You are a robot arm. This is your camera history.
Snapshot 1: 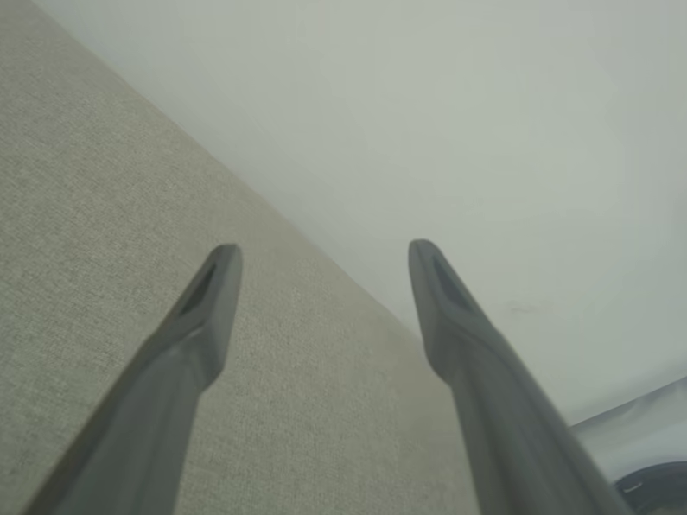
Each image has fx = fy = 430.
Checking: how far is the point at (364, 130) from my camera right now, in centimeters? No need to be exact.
Roughly 62 cm.
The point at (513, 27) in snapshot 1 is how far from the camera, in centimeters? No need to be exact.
The point at (513, 27) in snapshot 1 sits about 55 cm away.
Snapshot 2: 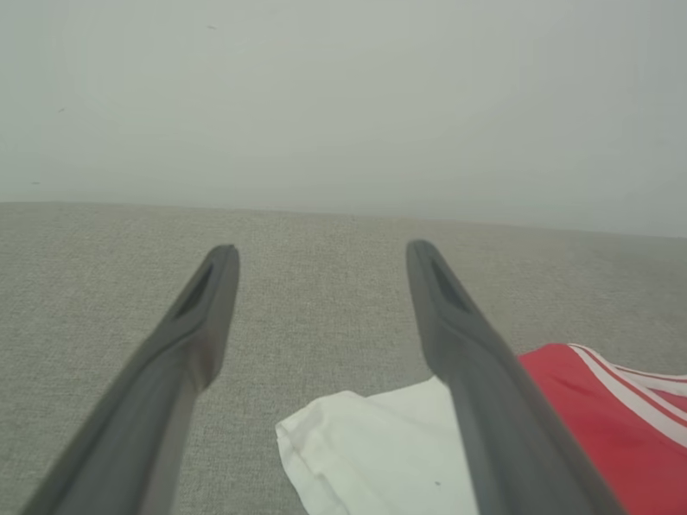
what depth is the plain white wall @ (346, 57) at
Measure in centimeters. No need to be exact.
Maybe 52 cm.
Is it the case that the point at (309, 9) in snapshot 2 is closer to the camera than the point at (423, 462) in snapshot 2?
No.
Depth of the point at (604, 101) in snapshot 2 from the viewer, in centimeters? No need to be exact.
It's roughly 57 cm from the lens.
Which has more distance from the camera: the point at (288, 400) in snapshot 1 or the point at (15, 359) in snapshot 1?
The point at (288, 400) in snapshot 1, it's more distant.
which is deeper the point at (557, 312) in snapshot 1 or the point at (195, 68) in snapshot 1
The point at (557, 312) in snapshot 1, by depth.
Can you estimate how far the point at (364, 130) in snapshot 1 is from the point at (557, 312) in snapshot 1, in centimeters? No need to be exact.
About 60 cm.
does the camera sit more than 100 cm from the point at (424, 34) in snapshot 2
No.
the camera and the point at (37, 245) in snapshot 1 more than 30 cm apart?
No.
